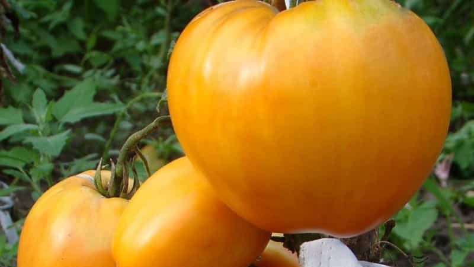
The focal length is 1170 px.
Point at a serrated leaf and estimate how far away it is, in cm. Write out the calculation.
Position in the image: (90, 111)
Edge pixels: (61, 118), (121, 105)
Span in pixels = sqrt((121 - 61)**2 + (118 - 105)**2) = 61 px
Actual span ~ 3.9 cm
Distance from the camera = focal length * actual span / span in pixels = 1170 * 3.9 / 61 = 74.8 cm
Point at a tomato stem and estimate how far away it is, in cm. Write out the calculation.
Position in the image: (129, 151)
Edge pixels: (112, 195), (160, 115)
Span in pixels = sqrt((160 - 112)**2 + (195 - 115)**2) = 93 px
Actual span ~ 4.5 cm
Distance from the camera = focal length * actual span / span in pixels = 1170 * 4.5 / 93 = 56.6 cm
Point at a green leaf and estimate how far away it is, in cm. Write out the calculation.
Position in the image: (82, 104)
Edge pixels: (53, 108), (121, 104)
Span in pixels = sqrt((121 - 53)**2 + (108 - 104)**2) = 68 px
Actual span ~ 4.3 cm
Distance from the camera = focal length * actual span / span in pixels = 1170 * 4.3 / 68 = 74.0 cm
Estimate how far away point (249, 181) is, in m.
0.485
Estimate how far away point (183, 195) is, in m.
0.528
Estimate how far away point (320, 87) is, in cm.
46.9
